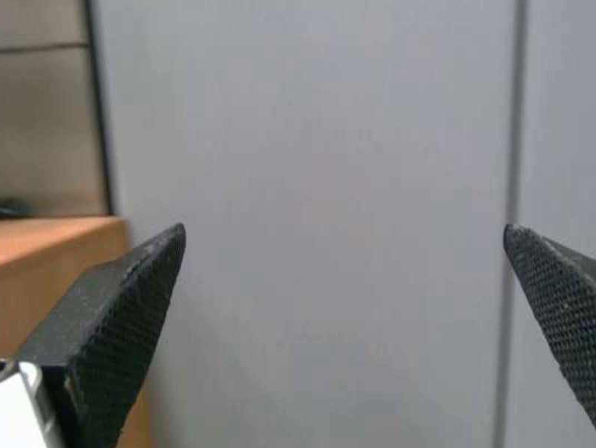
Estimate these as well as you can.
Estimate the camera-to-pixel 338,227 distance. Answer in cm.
49.8
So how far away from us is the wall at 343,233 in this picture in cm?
49.6
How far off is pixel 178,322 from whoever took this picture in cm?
63.5
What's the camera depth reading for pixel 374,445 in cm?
55.7
